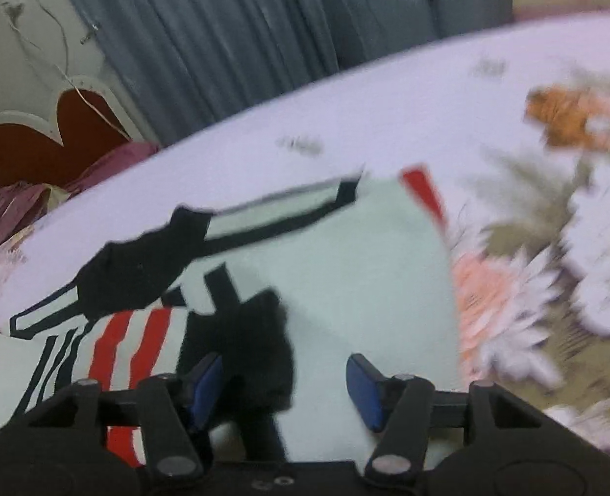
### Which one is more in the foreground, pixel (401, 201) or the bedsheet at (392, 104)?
Pixel (401, 201).

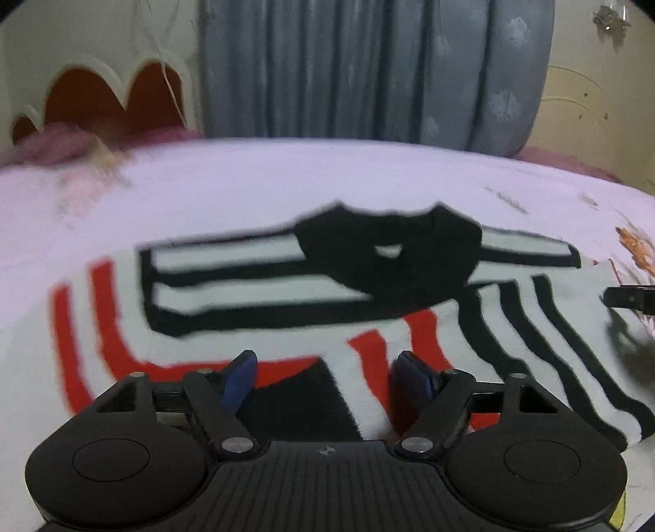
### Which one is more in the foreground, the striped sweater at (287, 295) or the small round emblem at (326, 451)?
The small round emblem.

